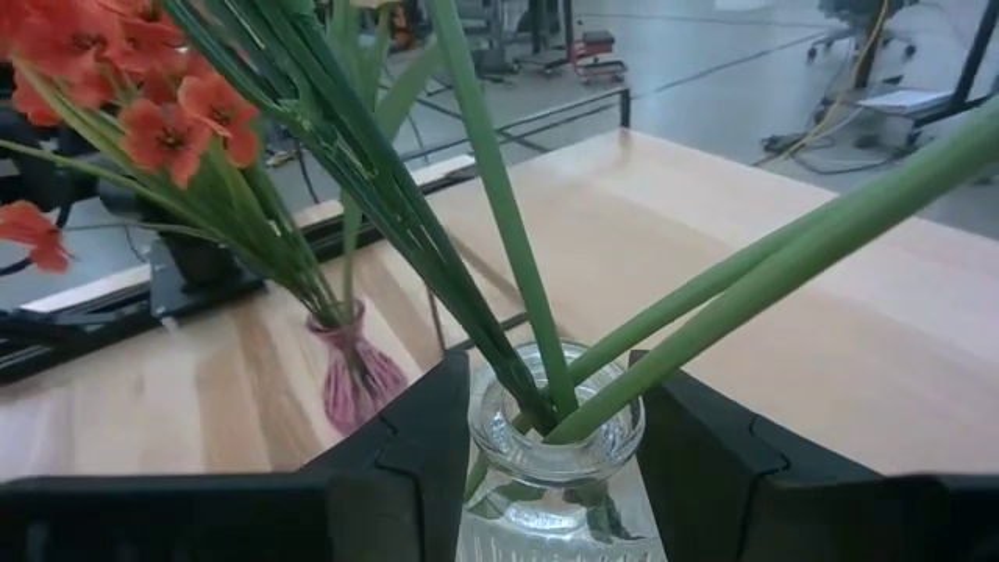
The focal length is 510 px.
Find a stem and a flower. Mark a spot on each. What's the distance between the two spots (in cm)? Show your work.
Stem: pixel (768, 286), depth: about 6.9 cm
Flower: pixel (167, 138), depth: about 20.7 cm
Gap in the image plane: about 18.4 cm
Depth gap = 20.7 - 6.9 = 13.8 cm
Distance = sqrt(gap in the image plane^2 + depth gap^2) = sqrt(18.4^2 + 13.8^2) = 23.0 cm
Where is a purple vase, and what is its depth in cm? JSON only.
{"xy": [366, 380], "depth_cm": 34.0}
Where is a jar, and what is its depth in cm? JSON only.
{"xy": [556, 506], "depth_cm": 9.6}
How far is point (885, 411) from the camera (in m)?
0.17
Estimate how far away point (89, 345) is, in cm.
51.4
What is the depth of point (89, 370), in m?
0.49
